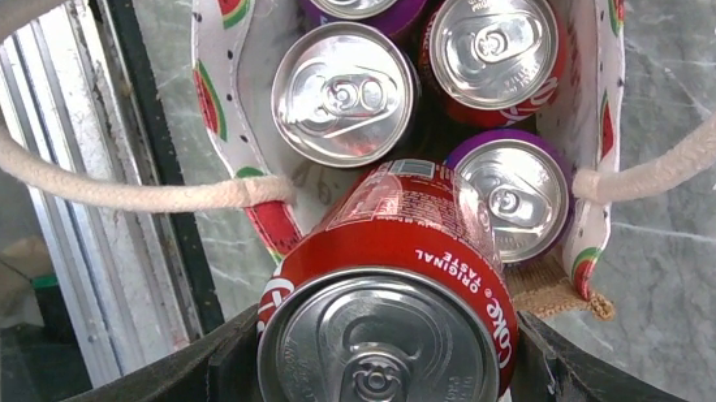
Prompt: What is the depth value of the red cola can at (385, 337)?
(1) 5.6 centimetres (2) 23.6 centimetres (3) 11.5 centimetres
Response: (3) 11.5 centimetres

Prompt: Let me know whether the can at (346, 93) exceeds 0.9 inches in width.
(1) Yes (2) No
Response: (1) Yes

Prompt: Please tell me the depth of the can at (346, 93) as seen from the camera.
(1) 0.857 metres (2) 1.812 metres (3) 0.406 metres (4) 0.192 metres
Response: (4) 0.192 metres

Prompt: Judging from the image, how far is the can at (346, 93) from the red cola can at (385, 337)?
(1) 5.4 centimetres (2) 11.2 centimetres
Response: (2) 11.2 centimetres

